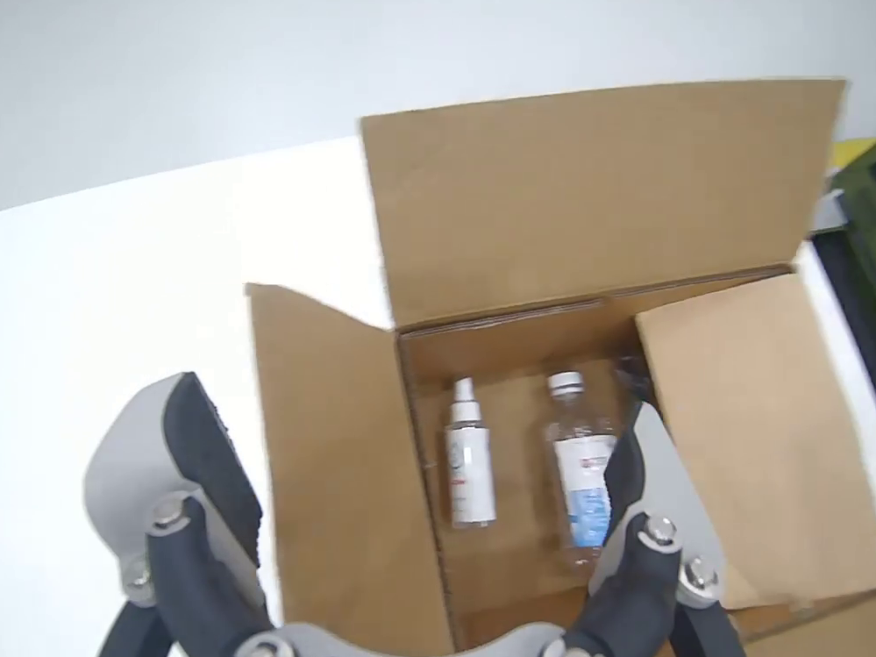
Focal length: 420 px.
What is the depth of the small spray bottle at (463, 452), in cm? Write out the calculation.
Physical span ≈ 3.8 cm
Edge pixels: (447, 454), (489, 451)
Span in pixels = √((489 − 447)² + (454 − 451)²) = 42 px
Depth = focal length × physical span / span in pixels = 420 × 3.8 / 42 = 38.0 cm
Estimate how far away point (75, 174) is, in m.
1.133
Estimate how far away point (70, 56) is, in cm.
121.4
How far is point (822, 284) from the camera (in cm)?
47.2
